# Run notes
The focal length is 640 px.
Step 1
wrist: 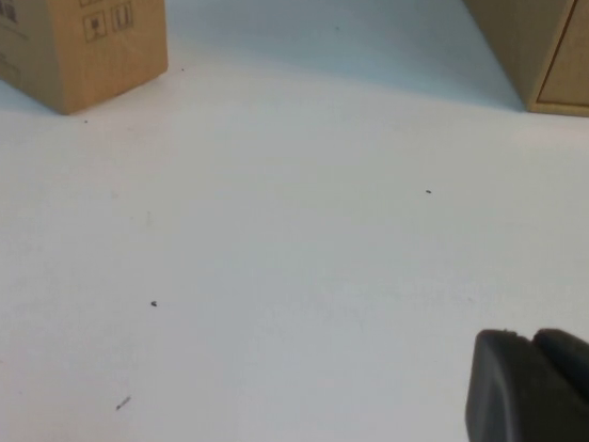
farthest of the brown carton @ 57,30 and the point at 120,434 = brown carton @ 57,30
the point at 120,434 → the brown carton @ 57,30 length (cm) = 23.7
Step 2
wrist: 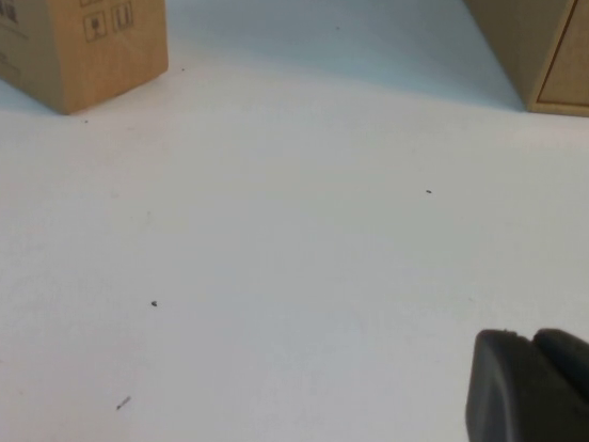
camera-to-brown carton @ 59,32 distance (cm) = 36.7
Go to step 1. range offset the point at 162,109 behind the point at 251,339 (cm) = 14.4
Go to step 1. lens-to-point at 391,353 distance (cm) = 27.5
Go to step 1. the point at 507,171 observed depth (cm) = 38.7
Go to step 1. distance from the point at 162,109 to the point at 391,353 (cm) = 23.1
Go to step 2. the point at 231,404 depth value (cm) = 24.9
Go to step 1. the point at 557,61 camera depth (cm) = 42.2
